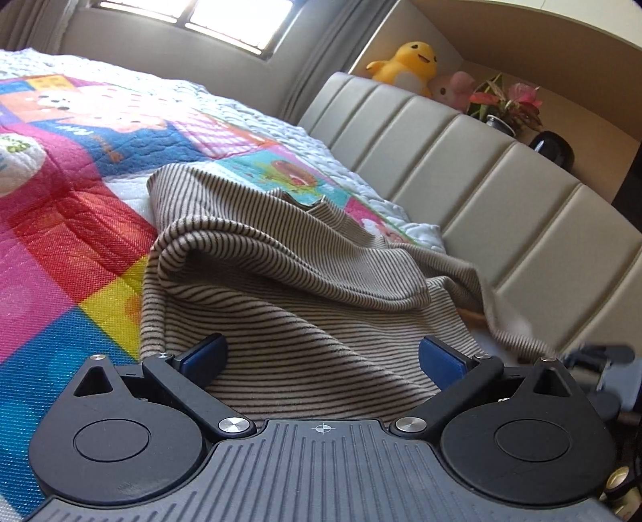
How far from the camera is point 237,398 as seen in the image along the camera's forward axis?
124 mm

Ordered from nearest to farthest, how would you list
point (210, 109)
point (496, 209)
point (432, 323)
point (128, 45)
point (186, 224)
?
point (186, 224) → point (432, 323) → point (496, 209) → point (210, 109) → point (128, 45)

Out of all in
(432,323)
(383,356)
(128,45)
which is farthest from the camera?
(128,45)

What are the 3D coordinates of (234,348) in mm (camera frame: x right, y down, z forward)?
(-43, 41, 139)

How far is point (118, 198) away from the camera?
0.627 feet

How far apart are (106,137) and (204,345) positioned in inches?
9.93

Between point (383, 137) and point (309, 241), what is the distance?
709 millimetres

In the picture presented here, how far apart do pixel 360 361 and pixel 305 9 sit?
2204mm

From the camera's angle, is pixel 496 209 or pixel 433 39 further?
pixel 433 39

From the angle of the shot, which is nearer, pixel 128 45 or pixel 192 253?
pixel 192 253

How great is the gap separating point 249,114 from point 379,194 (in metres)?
0.519

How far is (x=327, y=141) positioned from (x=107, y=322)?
41.06 inches

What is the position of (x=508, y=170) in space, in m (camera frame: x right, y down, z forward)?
(0.404, -0.208, 0.540)

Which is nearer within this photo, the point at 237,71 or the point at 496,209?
the point at 496,209

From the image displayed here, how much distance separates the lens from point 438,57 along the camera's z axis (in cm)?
118.7

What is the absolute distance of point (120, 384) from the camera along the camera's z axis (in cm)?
6.7

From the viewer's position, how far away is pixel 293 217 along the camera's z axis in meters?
0.252

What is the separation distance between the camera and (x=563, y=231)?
0.433m

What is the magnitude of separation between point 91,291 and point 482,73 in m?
1.773

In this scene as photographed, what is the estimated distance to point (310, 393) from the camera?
140mm

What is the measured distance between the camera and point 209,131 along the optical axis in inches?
17.88

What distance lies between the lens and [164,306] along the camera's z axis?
0.441 ft

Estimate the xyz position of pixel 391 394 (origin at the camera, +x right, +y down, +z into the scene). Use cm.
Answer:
(3.7, 7.0, 15.1)
